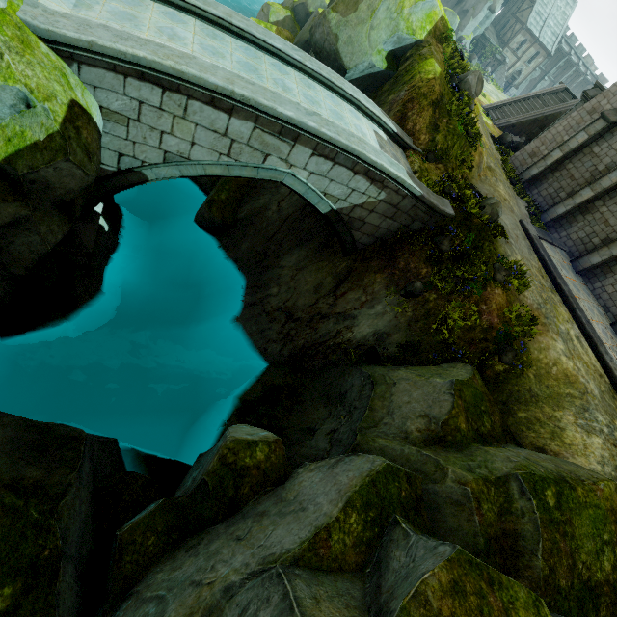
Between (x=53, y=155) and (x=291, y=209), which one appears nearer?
(x=53, y=155)

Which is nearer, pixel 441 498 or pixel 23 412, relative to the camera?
pixel 441 498

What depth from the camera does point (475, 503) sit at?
5.78 m

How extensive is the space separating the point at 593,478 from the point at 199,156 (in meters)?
11.7

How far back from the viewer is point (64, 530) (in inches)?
209

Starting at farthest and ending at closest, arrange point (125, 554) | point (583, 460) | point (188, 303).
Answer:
point (188, 303) → point (583, 460) → point (125, 554)

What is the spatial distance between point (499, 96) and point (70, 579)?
56.0m

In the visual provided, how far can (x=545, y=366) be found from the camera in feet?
32.8

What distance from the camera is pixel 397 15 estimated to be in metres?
11.4

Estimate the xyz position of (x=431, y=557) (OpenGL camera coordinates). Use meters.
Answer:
(1.75, -3.55, -4.39)

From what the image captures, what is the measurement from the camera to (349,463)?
6.51m

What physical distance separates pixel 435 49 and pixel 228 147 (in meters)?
10.8

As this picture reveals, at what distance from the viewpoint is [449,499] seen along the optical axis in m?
5.95

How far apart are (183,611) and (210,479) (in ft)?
7.12

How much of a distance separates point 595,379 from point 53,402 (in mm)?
18795

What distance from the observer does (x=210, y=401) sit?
13391mm

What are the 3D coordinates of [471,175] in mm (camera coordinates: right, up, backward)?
(7461, 6053, -14086)

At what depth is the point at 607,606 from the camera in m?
5.80

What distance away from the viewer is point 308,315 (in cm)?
1247

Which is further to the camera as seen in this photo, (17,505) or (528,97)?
(528,97)

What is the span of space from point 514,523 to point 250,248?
1293cm

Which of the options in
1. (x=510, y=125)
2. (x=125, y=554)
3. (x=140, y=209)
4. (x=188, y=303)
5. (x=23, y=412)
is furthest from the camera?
(x=510, y=125)

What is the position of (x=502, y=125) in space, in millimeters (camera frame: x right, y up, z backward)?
(17572, 16526, -27906)
